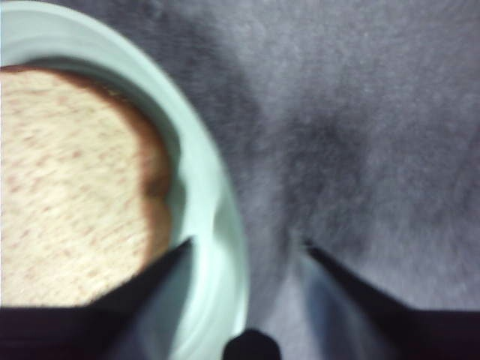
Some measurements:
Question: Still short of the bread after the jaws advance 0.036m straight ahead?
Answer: no

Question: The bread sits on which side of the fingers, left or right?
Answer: left

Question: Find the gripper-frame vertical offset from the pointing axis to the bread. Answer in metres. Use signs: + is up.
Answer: +0.022

